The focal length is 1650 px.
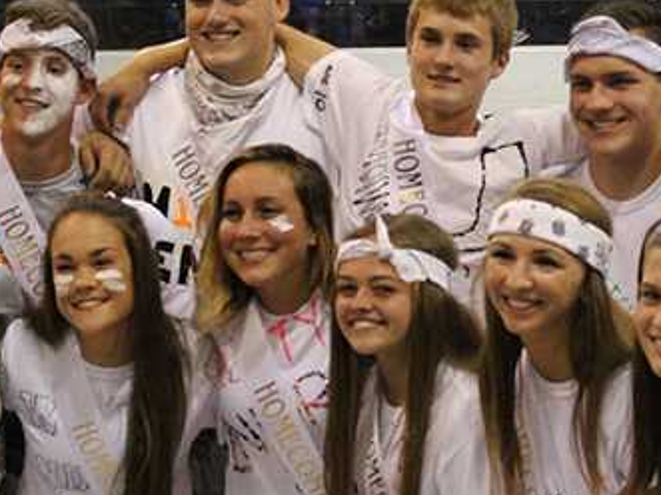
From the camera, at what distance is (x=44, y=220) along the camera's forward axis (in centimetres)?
478

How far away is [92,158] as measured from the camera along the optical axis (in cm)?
472

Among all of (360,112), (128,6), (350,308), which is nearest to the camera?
(350,308)

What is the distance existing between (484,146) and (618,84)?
454 millimetres

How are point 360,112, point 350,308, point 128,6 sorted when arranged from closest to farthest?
point 350,308 < point 360,112 < point 128,6

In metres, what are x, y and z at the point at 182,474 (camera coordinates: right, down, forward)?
(-0.39, 0.60, 4.43)

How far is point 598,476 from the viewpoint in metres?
3.88

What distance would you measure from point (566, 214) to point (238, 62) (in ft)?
4.41

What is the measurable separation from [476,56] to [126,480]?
1.47 meters

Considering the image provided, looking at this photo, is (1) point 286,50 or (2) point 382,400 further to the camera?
(1) point 286,50

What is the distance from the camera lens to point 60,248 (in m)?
4.28

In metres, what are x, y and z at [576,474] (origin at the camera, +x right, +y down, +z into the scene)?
(0.59, 0.54, 3.94)

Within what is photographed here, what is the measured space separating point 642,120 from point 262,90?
1.20 metres

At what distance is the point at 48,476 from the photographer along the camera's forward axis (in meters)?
4.40

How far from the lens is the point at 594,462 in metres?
3.88

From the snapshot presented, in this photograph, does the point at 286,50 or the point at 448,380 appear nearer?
the point at 448,380

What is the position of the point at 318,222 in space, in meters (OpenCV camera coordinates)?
(-0.03, -0.07, 4.35)

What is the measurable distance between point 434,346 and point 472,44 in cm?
89

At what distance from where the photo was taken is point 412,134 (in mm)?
4595

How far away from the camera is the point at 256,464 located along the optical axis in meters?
4.36

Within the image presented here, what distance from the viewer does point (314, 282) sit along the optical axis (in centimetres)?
438

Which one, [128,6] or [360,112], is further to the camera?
[128,6]

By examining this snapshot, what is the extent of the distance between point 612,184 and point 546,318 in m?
0.63
